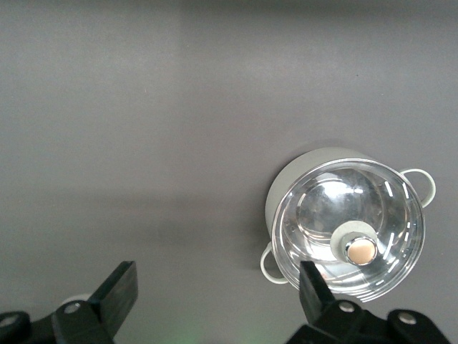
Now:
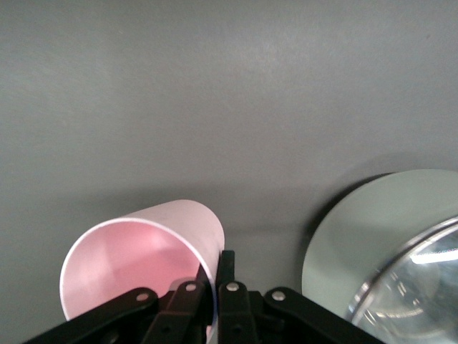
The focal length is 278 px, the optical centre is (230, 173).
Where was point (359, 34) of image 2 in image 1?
[319, 67]
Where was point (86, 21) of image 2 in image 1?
[170, 37]
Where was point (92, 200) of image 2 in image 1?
[153, 138]
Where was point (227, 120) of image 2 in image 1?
[238, 104]
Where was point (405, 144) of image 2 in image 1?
[338, 134]
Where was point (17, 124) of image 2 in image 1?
[119, 87]
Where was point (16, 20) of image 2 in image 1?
[132, 31]
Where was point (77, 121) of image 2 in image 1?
[153, 91]
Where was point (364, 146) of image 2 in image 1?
[314, 132]
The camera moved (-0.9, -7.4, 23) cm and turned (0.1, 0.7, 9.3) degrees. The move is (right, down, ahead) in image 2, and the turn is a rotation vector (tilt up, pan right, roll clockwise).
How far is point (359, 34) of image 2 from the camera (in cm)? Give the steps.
Match in image 1: (319, 67)
Lens distortion: small
Corrected for the turn = (319, 67) rotated by (-0.1, -0.7, -9.3) degrees = (297, 55)
Parallax in x = 297 - 359 = -62 px
Pixels from centre = 297 - 230 = 67 px
Depth = (focal length * move right - pixels from centre * move ahead) / parallax = (278 * (-0.9) - 67 * 23) / (-62) = (-250.2 - 1541) / (-62) = -1791.2 / (-62) = 28.9 cm
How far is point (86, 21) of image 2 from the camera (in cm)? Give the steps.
Match in image 1: (170, 37)
Lens distortion: small
Corrected for the turn = (170, 37) rotated by (-0.1, -0.7, -9.3) degrees = (145, 49)
Parallax in x = 145 - 86 = 59 px
Pixels from centre = 145 - 230 = -85 px
Depth = (focal length * move right - pixels from centre * move ahead) / parallax = (278 * (-0.9) - (-85) * 23) / 59 = (-250.2 - (-1955)) / 59 = 1704.8 / 59 = 28.9 cm
